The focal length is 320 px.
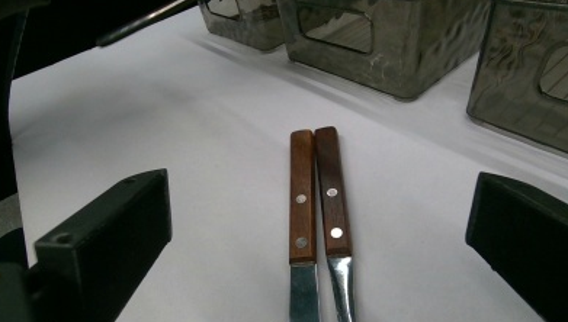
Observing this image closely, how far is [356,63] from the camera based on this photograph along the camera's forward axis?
0.827 feet

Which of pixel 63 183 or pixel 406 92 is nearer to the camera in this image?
pixel 406 92

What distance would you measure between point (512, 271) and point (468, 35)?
231mm

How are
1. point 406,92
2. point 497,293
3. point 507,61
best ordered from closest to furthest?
1. point 497,293
2. point 507,61
3. point 406,92

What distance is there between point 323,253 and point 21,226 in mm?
233

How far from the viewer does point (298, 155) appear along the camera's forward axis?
7.93 inches

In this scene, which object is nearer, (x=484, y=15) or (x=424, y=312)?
(x=424, y=312)

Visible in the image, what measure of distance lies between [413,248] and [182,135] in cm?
20.0

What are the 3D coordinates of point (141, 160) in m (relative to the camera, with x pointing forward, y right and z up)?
(0.255, -0.115, 0.001)

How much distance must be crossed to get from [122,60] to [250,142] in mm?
304

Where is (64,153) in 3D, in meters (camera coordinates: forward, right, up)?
(0.289, -0.202, 0.007)

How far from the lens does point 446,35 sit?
223 millimetres

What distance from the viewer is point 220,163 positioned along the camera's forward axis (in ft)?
0.76

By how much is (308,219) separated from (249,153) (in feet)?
0.28

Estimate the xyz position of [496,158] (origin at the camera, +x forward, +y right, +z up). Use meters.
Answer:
(0.181, 0.123, 0.001)

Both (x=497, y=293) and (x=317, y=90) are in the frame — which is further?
(x=317, y=90)

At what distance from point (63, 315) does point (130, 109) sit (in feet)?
0.98

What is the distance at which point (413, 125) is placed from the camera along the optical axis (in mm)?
216

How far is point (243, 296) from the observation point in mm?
154

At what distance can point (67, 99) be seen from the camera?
1.240 ft

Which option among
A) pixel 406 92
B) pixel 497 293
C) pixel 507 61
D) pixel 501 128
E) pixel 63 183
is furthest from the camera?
pixel 63 183

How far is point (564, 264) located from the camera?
0.196 ft

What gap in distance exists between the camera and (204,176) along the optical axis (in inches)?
8.86
